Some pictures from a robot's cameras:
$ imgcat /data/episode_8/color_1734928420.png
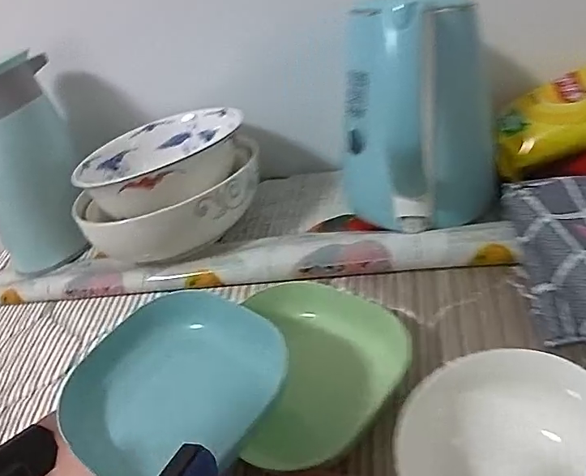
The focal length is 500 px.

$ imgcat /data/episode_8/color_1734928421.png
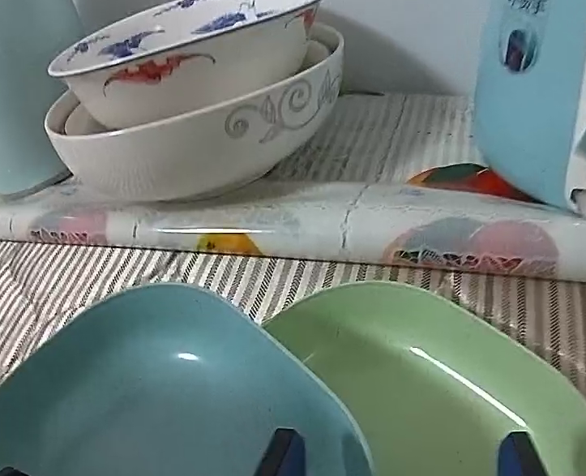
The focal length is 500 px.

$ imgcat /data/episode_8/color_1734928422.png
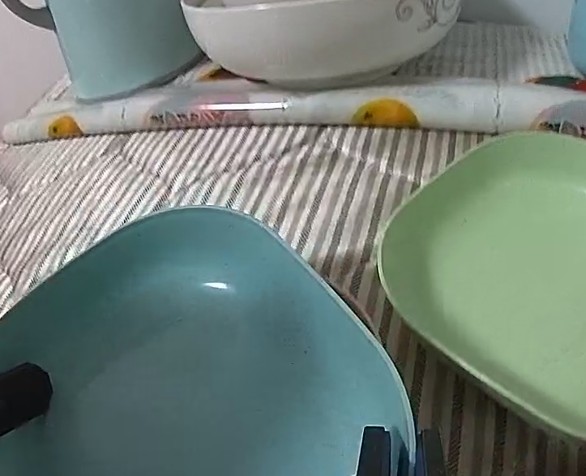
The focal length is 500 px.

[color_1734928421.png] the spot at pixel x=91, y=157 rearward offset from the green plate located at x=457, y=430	7.7 centimetres
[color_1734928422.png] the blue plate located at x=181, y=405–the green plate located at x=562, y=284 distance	16.4 centimetres
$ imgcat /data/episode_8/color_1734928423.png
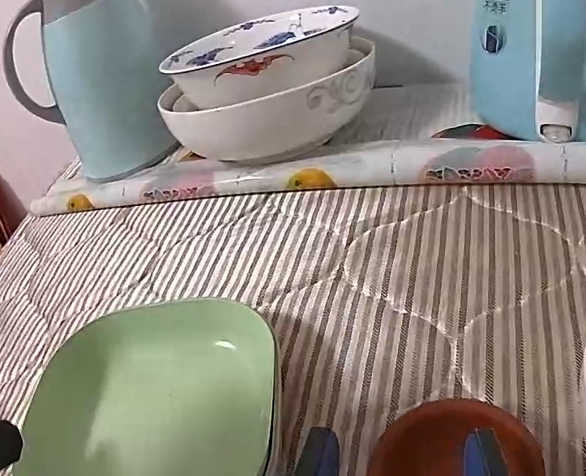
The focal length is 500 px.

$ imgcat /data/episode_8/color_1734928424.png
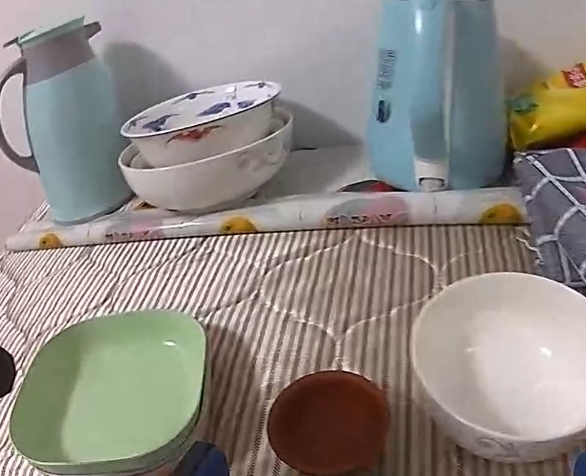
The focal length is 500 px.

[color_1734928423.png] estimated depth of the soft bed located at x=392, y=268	30.9 centimetres
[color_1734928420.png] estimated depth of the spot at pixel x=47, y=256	53.3 centimetres
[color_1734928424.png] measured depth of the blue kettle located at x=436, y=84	37.4 centimetres
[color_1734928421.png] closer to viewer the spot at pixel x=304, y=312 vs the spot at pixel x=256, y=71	the spot at pixel x=304, y=312
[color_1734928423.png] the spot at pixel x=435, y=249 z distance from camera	31.2 centimetres
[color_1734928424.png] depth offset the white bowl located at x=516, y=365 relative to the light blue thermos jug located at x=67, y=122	-25.3 centimetres
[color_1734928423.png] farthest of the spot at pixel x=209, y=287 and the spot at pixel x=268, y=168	the spot at pixel x=268, y=168
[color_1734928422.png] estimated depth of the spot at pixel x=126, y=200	29.8 centimetres
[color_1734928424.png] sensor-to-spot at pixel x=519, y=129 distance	47.8 centimetres
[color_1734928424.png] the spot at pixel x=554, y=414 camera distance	24.8 centimetres
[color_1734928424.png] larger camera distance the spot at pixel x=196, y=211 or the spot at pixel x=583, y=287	the spot at pixel x=196, y=211
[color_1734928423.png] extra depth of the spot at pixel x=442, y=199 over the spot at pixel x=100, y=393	7.3 centimetres
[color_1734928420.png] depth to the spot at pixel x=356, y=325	35.6 centimetres
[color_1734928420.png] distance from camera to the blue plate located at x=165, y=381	32.2 centimetres
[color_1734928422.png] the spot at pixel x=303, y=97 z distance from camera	29.7 centimetres
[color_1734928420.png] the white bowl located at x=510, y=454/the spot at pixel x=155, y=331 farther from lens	the spot at pixel x=155, y=331
